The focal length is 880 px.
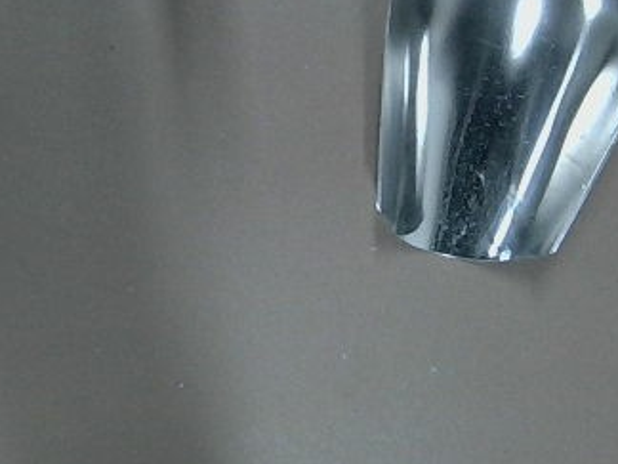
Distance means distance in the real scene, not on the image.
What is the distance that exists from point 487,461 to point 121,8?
0.231m

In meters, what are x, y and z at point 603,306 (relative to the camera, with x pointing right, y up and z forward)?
(0.116, -0.029, 0.358)

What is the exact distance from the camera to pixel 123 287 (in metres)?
0.350

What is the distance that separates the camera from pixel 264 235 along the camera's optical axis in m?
0.351

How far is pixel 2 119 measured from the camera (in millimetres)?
343

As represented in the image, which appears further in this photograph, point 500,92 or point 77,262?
point 77,262

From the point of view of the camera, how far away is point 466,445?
0.361m

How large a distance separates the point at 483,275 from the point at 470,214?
0.032 metres

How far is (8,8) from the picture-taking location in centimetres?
33.9

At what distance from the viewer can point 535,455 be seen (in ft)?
1.188

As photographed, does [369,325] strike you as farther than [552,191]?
Yes

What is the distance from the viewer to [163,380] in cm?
35.4

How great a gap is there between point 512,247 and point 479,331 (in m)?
0.041

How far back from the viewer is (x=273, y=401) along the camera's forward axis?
35.7 cm

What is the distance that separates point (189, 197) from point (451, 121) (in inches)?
4.14

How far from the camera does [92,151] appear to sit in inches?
13.59

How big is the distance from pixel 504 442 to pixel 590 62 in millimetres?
152

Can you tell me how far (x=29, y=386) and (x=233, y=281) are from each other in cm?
9.3

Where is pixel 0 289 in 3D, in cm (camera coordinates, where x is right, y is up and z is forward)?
(-12.4, -2.3, 34.9)

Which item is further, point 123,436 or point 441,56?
point 123,436

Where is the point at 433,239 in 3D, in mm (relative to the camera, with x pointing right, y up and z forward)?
(47, -3, 340)
